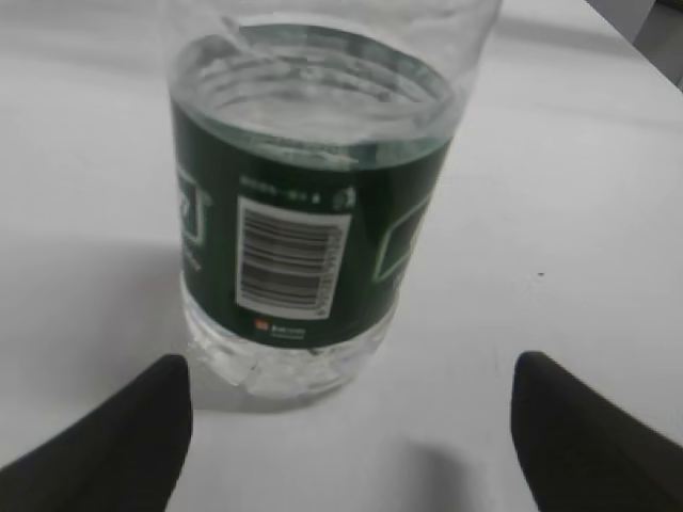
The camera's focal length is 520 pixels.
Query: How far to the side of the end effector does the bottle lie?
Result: 7 mm left
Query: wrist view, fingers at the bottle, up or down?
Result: Up
